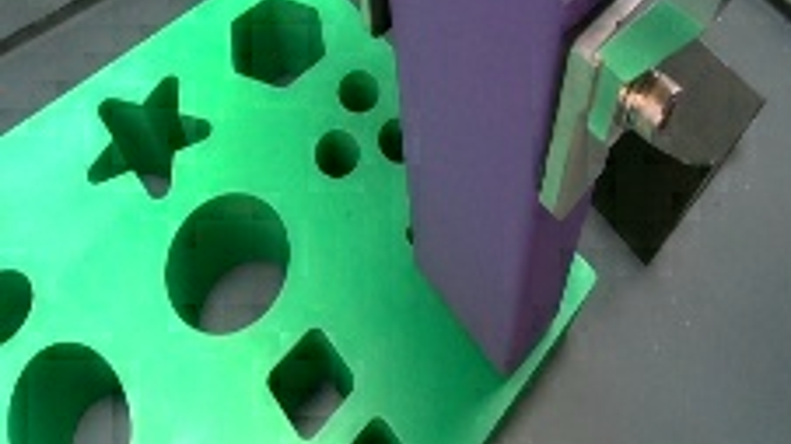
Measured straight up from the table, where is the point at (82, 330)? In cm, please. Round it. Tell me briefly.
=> The point at (82, 330) is 5 centimeters above the table.
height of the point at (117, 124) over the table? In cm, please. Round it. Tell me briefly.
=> Relative to the table, the height of the point at (117, 124) is 4 centimeters.
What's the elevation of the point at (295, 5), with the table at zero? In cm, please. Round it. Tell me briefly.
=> The point at (295, 5) is 5 centimeters above the table.
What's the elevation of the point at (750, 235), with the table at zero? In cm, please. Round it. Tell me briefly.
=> Relative to the table, the height of the point at (750, 235) is 0 centimeters.
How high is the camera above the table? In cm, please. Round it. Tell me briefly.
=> The camera is 27 centimeters above the table.
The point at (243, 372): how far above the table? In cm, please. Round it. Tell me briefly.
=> Measured up from the table, the point at (243, 372) is at 5 centimeters.
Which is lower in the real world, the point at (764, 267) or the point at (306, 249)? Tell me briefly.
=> Of the point at (764, 267) and the point at (306, 249), the point at (764, 267) is lower.
